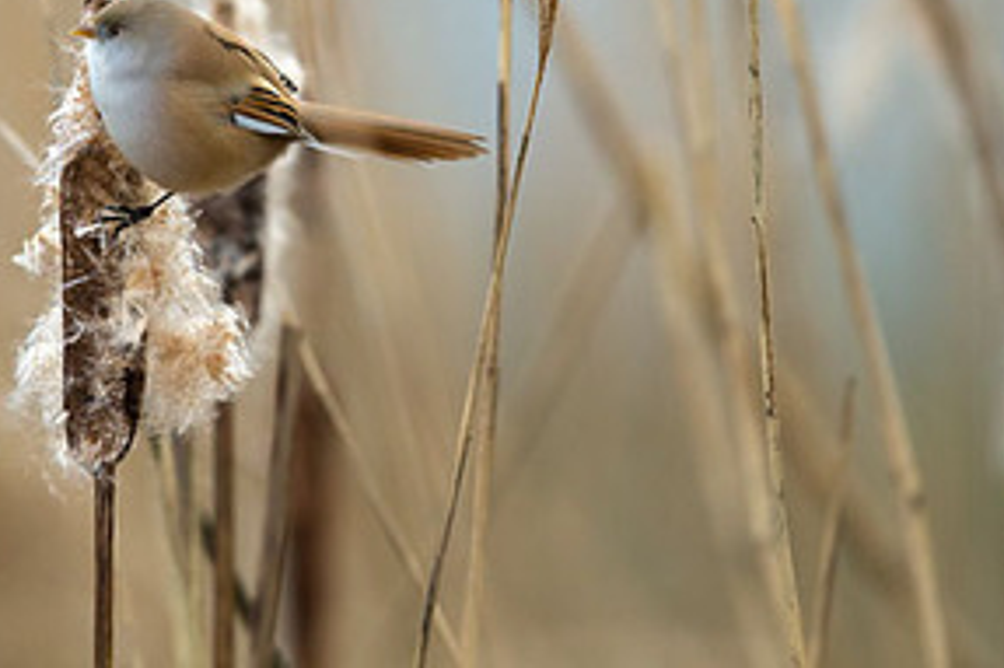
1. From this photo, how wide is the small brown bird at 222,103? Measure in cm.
5.7
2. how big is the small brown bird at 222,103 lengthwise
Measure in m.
0.143
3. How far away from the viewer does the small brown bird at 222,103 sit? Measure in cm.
88.5
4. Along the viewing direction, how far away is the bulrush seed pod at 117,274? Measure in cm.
85.8
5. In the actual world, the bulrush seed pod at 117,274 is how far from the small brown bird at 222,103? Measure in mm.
76
